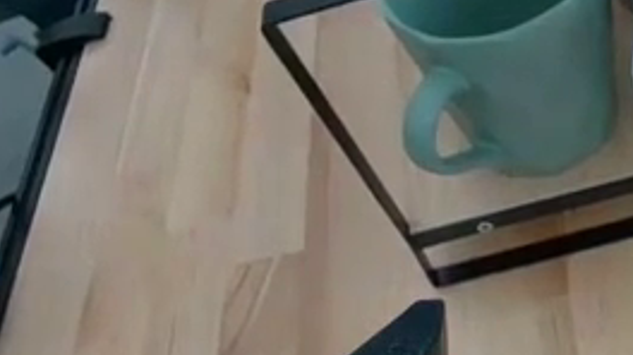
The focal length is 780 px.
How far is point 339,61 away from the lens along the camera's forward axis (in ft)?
1.01

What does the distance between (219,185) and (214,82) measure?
92 millimetres

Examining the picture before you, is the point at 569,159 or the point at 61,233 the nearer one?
the point at 569,159

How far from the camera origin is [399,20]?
0.27 m

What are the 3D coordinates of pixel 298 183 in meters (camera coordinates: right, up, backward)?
(-0.008, -0.004, -0.465)

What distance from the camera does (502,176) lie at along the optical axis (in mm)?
342

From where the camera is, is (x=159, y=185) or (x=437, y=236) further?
(x=159, y=185)

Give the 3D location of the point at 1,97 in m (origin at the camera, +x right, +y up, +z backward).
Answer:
(-0.792, 0.206, -2.232)

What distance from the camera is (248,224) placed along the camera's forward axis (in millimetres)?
463

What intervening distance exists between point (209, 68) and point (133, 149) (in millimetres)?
75

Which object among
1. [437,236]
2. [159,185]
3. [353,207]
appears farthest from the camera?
[159,185]

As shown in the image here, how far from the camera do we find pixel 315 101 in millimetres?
285

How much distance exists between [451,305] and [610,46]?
0.15 metres

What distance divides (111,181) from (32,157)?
0.08 meters

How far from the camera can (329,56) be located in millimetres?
306

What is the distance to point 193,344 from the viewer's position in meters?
0.43

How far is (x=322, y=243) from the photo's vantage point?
43.2 cm

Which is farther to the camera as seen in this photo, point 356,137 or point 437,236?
point 437,236

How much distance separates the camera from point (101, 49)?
0.63 m

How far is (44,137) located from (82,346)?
0.615 feet

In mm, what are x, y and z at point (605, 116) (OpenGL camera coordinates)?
(122, 26, -312)

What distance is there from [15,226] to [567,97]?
390 millimetres

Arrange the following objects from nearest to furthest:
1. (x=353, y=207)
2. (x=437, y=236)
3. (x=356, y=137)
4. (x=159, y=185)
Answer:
(x=356, y=137) → (x=437, y=236) → (x=353, y=207) → (x=159, y=185)
